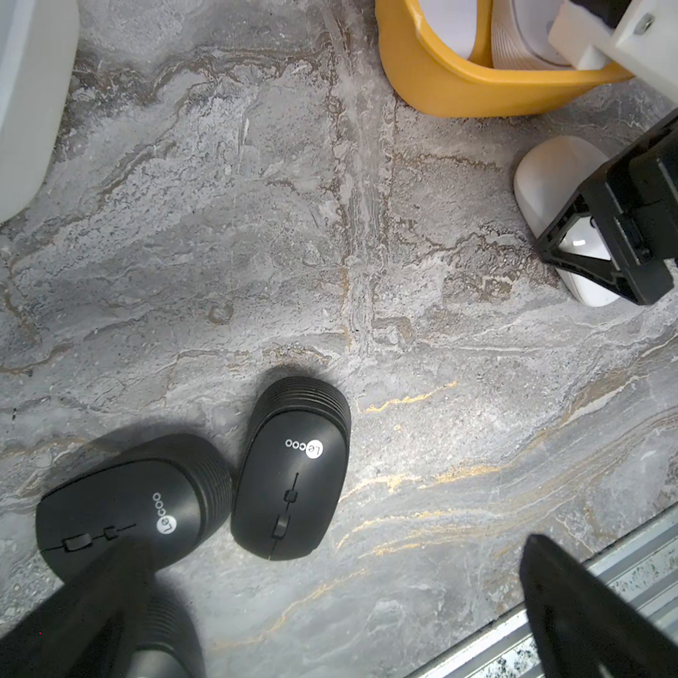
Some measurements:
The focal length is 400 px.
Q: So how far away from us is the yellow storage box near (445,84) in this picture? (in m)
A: Its depth is about 0.204 meters.
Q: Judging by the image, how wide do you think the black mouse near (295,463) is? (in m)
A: About 0.055 meters across.
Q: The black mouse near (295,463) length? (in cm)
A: My estimate is 9.8 centimeters.
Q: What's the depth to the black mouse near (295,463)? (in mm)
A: That's 209 millimeters.
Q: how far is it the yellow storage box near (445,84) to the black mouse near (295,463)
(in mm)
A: About 200 millimeters apart.
